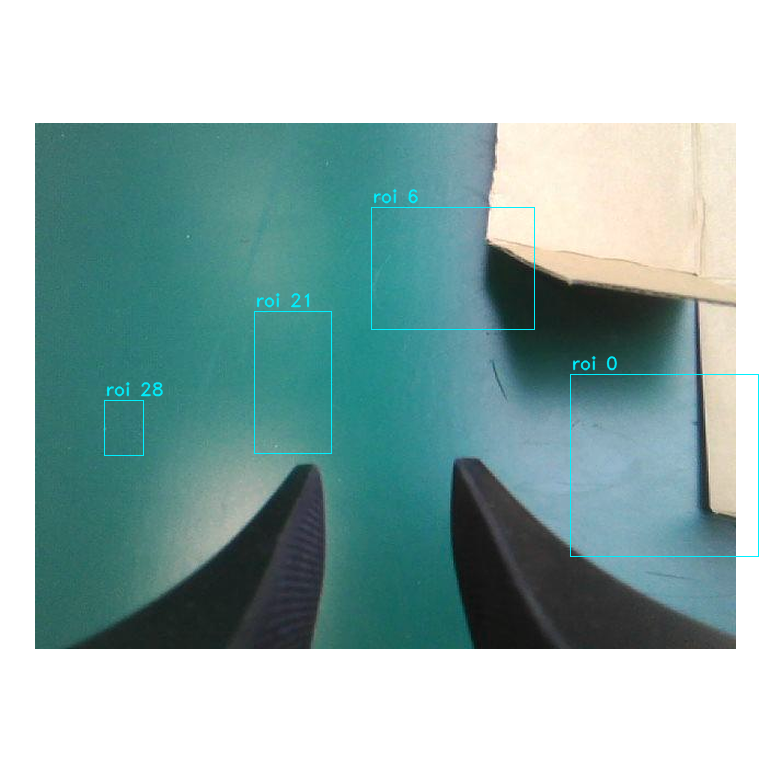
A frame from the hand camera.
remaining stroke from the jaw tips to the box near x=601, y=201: 6.6in
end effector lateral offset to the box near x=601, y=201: right: 4.1in
